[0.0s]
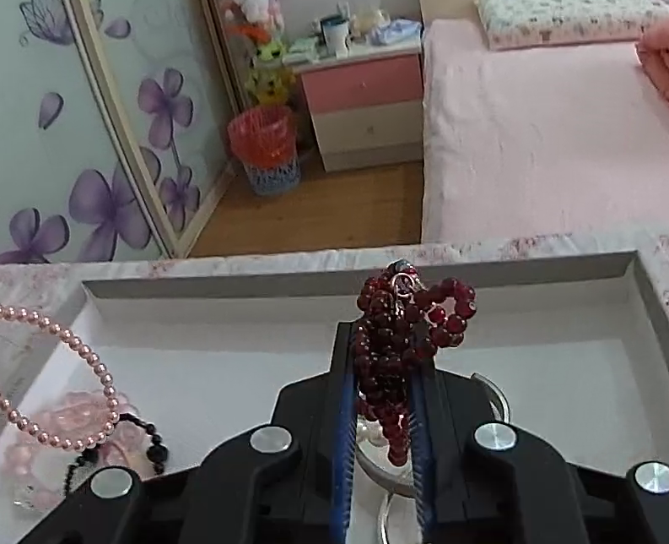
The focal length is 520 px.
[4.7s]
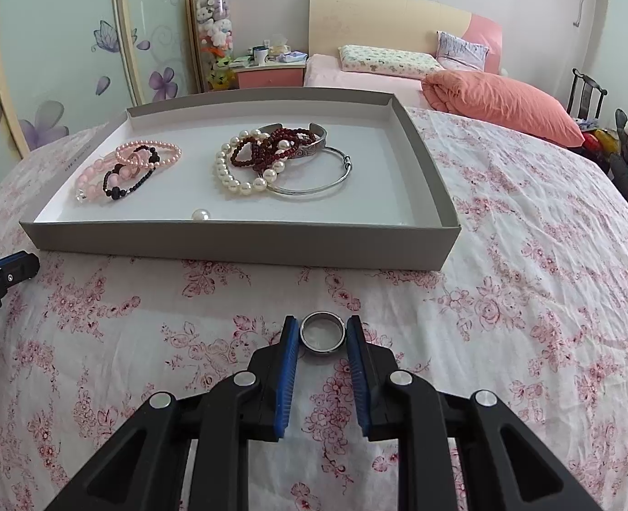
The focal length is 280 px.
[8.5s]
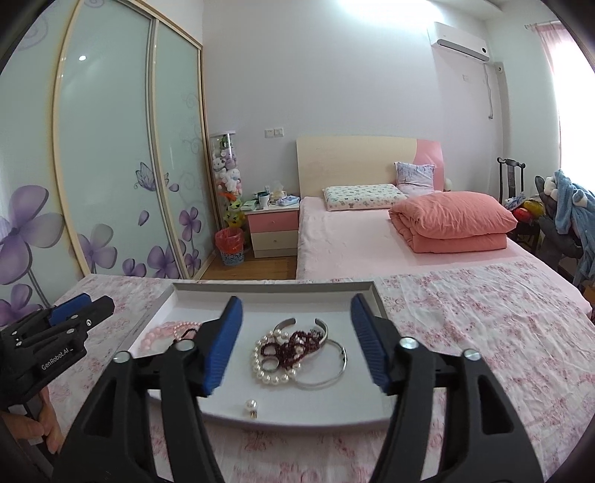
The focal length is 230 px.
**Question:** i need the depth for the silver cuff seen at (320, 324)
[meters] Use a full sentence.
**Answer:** The silver cuff seen at (320, 324) lies at roughly 0.28 meters from the camera.

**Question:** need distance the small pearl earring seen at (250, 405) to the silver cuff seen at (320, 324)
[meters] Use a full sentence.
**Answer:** Measured in 3D, the distance from the small pearl earring seen at (250, 405) to the silver cuff seen at (320, 324) is 0.14 meters.

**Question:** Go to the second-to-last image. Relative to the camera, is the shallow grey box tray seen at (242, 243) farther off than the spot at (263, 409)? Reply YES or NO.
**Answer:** YES

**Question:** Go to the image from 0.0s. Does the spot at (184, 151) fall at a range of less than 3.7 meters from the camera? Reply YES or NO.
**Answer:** YES

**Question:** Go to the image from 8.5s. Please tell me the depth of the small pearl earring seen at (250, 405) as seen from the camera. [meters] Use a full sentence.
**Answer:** The distance between the lens and the small pearl earring seen at (250, 405) is 0.17 meters.

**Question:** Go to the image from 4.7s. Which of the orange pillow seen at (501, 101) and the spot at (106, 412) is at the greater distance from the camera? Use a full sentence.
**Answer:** Given the orange pillow seen at (501, 101) and the spot at (106, 412), the farther one from the lens is the orange pillow seen at (501, 101).

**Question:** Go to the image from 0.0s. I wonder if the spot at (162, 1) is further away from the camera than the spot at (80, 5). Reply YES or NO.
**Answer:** YES

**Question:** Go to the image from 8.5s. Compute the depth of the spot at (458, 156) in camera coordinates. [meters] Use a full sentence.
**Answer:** The spot at (458, 156) has a depth from the camera of 1.96 meters.

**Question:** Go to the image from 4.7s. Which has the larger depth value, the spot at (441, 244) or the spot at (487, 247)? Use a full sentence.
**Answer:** When the spot at (441, 244) and the spot at (487, 247) are compared by camera distance, the farther is the spot at (487, 247).

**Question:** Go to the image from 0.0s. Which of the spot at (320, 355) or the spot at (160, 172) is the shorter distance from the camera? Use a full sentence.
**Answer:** Looking at the spot at (320, 355) and the spot at (160, 172), what sits nearer the lens is the spot at (320, 355).

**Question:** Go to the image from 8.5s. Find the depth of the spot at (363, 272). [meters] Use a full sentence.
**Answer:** From the lens, the spot at (363, 272) is about 0.96 meters away.

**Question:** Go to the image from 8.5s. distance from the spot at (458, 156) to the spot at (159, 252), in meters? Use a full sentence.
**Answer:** The estimated distance from the spot at (159, 252) to the spot at (458, 156) is 2.96 meters.

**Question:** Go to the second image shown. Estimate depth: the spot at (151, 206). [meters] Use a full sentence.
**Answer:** The spot at (151, 206) lies at roughly 0.19 meters from the camera.

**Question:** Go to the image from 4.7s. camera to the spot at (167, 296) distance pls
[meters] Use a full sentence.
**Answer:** From the lens, the spot at (167, 296) is about 0.14 meters away.

